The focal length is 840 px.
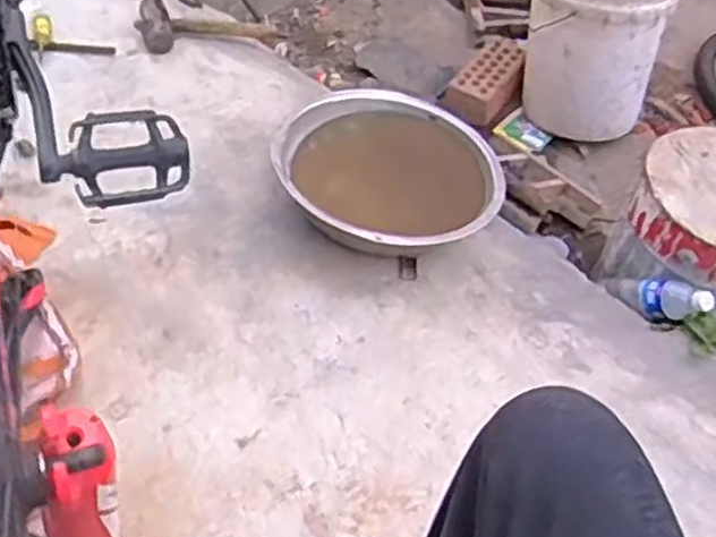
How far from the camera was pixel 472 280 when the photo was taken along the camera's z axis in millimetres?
1325

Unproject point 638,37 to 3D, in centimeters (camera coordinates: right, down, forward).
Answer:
(56.9, -46.7, 164.8)

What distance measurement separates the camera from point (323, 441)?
3.631 feet

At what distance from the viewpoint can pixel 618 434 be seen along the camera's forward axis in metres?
0.57

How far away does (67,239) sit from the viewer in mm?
1261

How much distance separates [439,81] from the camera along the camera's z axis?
74.61 inches

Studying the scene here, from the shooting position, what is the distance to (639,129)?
1941 millimetres

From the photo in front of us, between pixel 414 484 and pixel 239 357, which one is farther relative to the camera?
pixel 239 357

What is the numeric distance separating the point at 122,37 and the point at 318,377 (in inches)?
34.15

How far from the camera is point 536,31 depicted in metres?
1.76

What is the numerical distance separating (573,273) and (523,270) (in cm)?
9.0

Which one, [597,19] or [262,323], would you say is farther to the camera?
[597,19]

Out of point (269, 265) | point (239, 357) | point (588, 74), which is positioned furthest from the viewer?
point (588, 74)

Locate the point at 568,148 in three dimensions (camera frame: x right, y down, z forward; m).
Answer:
(0.473, -0.269, 1.858)

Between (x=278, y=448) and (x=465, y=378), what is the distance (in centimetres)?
27.4

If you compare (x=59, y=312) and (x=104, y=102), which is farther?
(x=104, y=102)

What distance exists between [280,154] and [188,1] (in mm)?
706

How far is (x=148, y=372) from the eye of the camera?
114.8 cm

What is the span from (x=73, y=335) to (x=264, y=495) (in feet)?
1.13

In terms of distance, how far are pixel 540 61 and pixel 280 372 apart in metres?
0.98

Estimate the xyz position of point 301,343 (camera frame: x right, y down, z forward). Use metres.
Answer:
(-0.078, 0.104, 1.202)

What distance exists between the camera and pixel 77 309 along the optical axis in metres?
1.19

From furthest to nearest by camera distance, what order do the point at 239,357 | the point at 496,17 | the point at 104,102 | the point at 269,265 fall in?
the point at 496,17 → the point at 104,102 → the point at 269,265 → the point at 239,357
